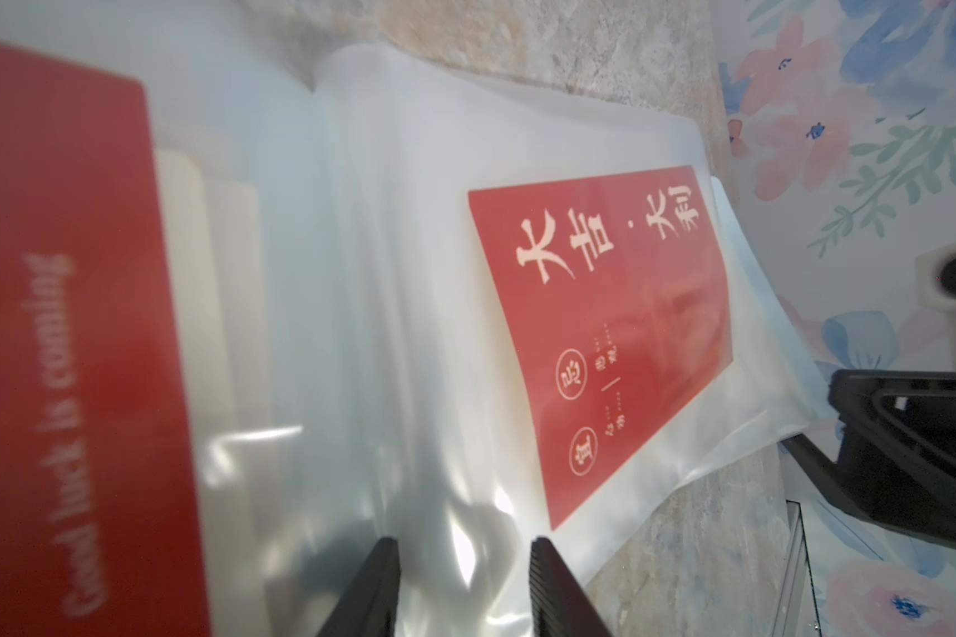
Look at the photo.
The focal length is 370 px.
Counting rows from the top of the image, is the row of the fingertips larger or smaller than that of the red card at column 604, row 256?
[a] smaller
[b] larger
b
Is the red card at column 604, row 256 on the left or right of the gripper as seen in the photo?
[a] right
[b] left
a
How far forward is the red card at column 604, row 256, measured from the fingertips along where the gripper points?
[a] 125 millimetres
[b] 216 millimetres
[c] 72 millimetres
c
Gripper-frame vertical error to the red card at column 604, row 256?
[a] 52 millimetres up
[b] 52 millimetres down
a
